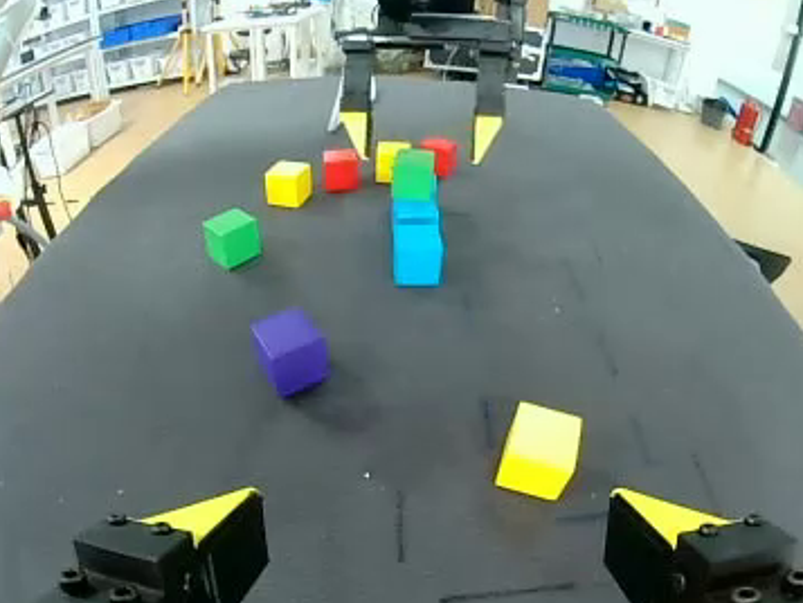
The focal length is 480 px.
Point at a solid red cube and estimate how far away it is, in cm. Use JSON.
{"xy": [340, 165], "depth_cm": 39.6}
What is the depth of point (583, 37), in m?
3.726
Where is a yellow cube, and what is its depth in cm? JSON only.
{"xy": [540, 448], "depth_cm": 19.4}
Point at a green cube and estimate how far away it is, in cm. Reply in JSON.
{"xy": [230, 235], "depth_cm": 29.7}
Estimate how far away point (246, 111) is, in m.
0.579
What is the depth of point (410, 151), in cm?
34.2
